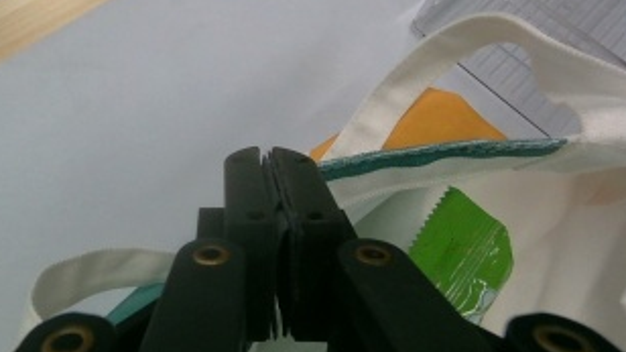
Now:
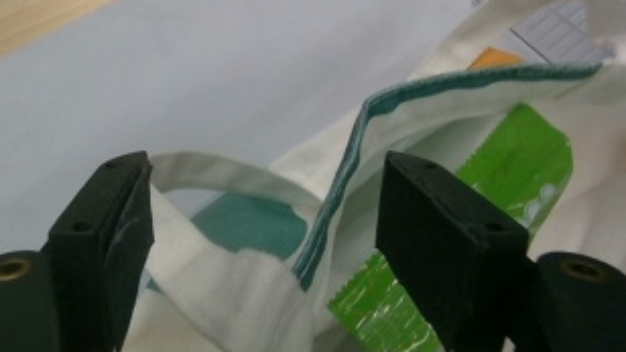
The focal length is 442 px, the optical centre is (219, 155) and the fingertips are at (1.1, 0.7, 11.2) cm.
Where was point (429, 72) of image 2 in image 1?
[364, 124]
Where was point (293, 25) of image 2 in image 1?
[221, 65]
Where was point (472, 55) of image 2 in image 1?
[409, 100]
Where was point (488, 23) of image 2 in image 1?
[424, 66]
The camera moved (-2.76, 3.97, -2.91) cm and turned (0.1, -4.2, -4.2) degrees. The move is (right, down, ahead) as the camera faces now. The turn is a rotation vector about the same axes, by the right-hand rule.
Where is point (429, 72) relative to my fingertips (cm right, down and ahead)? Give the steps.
Match in image 1: (364, 124)
Lens distortion: small
With the camera's turn undone = (364, 124) rotated by (-0.1, 4.2, 4.2) degrees = (403, 136)
Shift in y = 136 - 72 = 64 px
Pixels from centre = 136 - 155 = -19 px
Depth = (focal length * move down - pixels from centre * move ahead) / shift = (442 * 3.97 - (-19) * (-2.91)) / 64 = (1754.74 - 55.29) / 64 = 1699.45 / 64 = 26.6 cm
Right of the camera: about 12.8 cm
Down from the camera: about -5.0 cm
From the fingertips = (right, down, depth) - fingertips = (12.8, -5.0, 26.6) - (1.1, 0.7, 11.2) = (11.7, -5.7, 15.4) cm
Is that point where the fingertips would close? no
